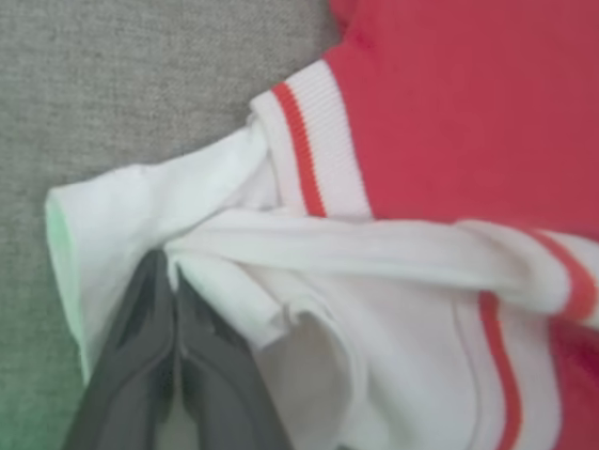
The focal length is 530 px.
As for the bunched white sleeve at pixel [249, 257] and the spot at [204, 332], the farther away is the bunched white sleeve at pixel [249, 257].
The spot at [529, 445] sits 5.0 in from the camera.
The photo places the spot at [467, 264] at a depth of 4.9 in.
